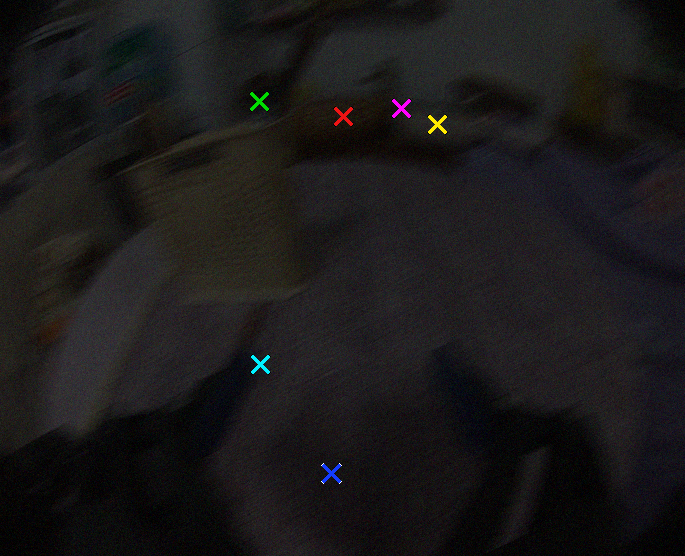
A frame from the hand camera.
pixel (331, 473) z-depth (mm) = 126
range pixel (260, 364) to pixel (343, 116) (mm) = 709
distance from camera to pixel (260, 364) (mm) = 190
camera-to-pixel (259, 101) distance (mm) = 174
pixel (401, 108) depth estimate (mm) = 611
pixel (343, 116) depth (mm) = 658
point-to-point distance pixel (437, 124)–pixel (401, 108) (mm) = 117
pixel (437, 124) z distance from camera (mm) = 570
